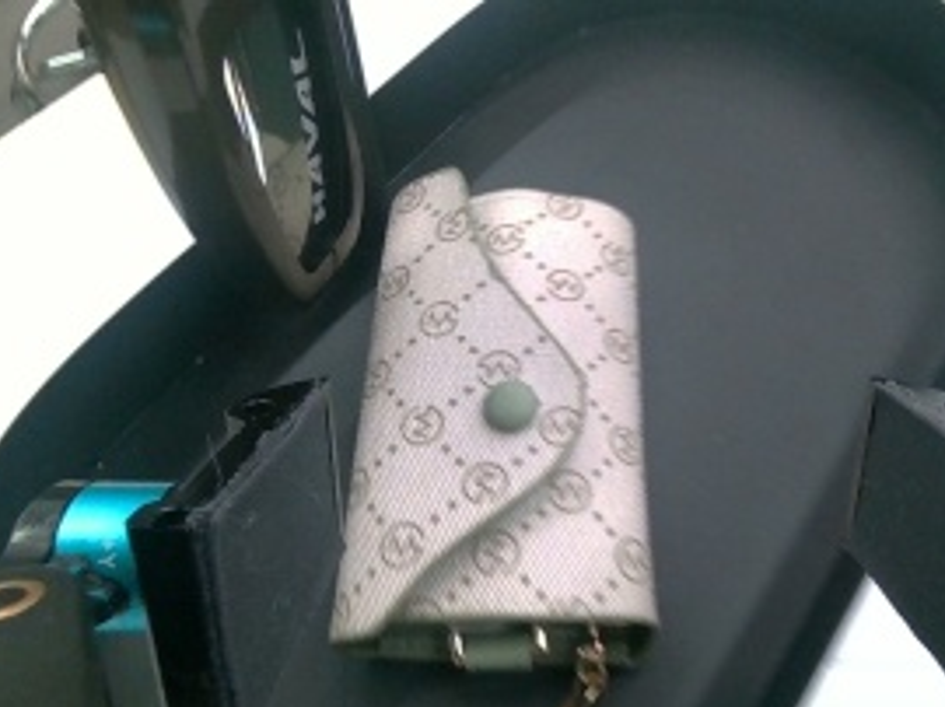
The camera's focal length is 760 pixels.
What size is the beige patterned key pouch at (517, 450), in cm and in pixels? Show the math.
Real size ~ 10.2 cm
Edges: (488, 666), (551, 198)
Apparent size = sqrt((551 - 488)**2 + (666 - 198)**2) = 472 px
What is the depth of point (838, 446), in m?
0.177
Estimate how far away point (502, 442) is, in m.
0.140
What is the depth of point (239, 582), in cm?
7.6
